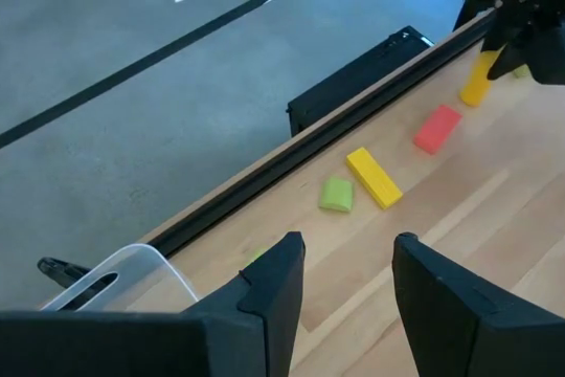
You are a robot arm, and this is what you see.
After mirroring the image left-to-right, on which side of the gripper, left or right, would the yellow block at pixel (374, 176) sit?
Left.
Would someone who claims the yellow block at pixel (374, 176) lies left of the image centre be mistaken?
Yes.
